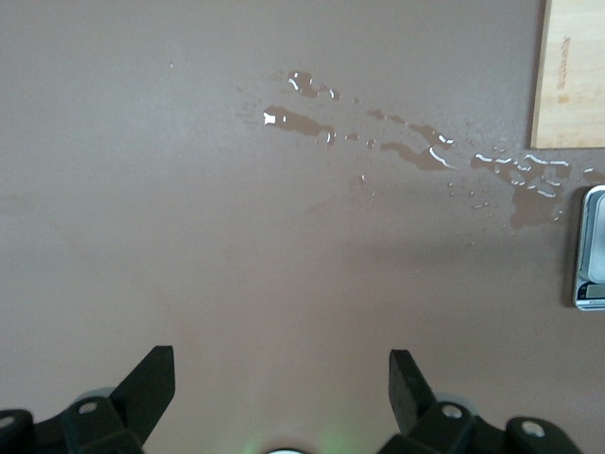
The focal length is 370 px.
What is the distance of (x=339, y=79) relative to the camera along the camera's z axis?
0.55 metres

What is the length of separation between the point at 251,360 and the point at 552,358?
20.87 inches

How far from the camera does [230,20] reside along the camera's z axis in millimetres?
532

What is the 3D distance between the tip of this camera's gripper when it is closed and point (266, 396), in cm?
56.3

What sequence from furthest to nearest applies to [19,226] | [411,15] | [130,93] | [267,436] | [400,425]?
1. [267,436]
2. [19,226]
3. [130,93]
4. [411,15]
5. [400,425]

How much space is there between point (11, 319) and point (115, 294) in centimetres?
20.0

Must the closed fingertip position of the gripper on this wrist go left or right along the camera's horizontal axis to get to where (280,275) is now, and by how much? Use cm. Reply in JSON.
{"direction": "left", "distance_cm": 3.2}

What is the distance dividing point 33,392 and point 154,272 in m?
0.35

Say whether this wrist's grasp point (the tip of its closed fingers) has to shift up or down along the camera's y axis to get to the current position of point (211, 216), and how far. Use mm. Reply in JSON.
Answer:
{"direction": "up", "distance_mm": 87}

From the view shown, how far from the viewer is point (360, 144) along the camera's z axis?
56.7 cm

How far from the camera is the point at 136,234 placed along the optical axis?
608 mm

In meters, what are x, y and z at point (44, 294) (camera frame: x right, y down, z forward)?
(-0.457, 0.111, 0.637)

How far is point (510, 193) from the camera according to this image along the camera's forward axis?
22.69 inches

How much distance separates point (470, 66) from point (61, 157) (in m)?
0.65

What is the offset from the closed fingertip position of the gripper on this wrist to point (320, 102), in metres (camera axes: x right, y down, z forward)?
(0.034, -0.257, 0.390)

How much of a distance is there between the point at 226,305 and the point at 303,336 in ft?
0.47

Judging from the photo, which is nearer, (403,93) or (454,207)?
(403,93)

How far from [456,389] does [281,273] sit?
380mm

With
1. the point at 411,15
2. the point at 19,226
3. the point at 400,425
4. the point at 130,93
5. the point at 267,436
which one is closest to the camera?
the point at 400,425

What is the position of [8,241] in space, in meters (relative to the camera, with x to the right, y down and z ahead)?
(-0.504, 0.018, 0.617)

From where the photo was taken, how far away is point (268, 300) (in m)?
0.63

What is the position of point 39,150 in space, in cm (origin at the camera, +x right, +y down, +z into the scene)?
(-42.7, -12.9, 58.2)

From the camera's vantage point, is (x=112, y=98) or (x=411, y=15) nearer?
(x=411, y=15)

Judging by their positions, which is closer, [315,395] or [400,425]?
[400,425]

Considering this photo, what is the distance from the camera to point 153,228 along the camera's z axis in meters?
0.61

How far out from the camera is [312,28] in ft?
1.75

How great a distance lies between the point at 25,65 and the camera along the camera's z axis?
0.55 meters
